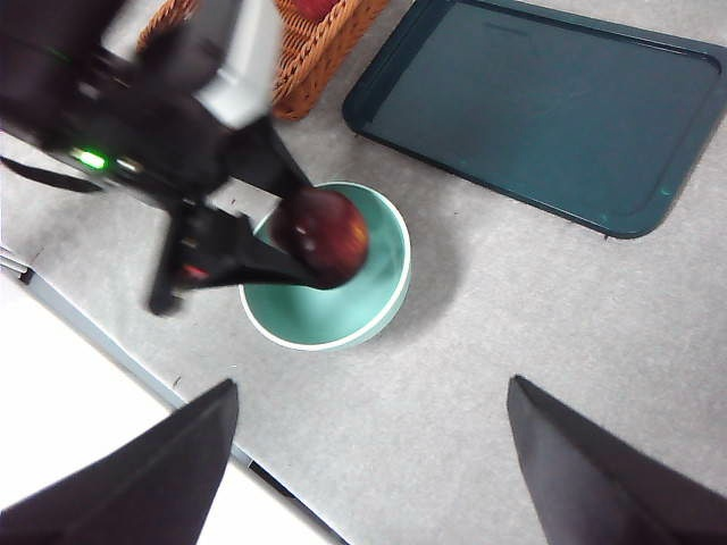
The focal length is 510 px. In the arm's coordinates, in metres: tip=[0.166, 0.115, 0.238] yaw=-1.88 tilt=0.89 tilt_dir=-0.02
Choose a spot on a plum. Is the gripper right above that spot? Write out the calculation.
Plum: at (322, 236)
Going straight down, the gripper lands at: (490, 476)
Error right in the image ≈ -0.067 m
Error up in the image ≈ 0.116 m
Image right, in the arm's axes = (cos(yaw), sin(yaw)) = (cos(-1.88), sin(-1.88)) = (-0.304, -0.953)
Image up, in the arm's axes = (-sin(yaw), cos(yaw)) = (0.953, -0.304)
Move = error right × image right + error up × image up = -0.067 × (-0.304, -0.953) + 0.116 × (0.953, -0.304) = (0.131, 0.029) m
New position = tip + move = (0.166, 0.115) + (0.131, 0.029) = (0.297, 0.144) m
Length of the move = √(0.131² + 0.029²) = 0.134 m
Lined up (within 0.02 m)? 0.134 ≥ 0.02, so no
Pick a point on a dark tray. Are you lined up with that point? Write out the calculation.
Dark tray: at (545, 108)
Going straight down, the gripper lands at: (490, 476)
Error right in the image ≈ 0.066 m
Error up in the image ≈ 0.258 m
Image right, in the arm's axes = (cos(yaw), sin(yaw)) = (cos(-1.88), sin(-1.88)) = (-0.304, -0.953)
Image up, in the arm's axes = (-sin(yaw), cos(yaw)) = (0.953, -0.304)
Move = error right × image right + error up × image up = 0.066 × (-0.304, -0.953) + 0.258 × (0.953, -0.304) = (0.226, -0.141) m
New position = tip + move = (0.166, 0.115) + (0.226, -0.141) = (0.392, -0.026) m
Length of the move = √(0.226² + (-0.141)²) = 0.266 m
Lined up (within 0.02 m)? 0.266 ≥ 0.02, so no
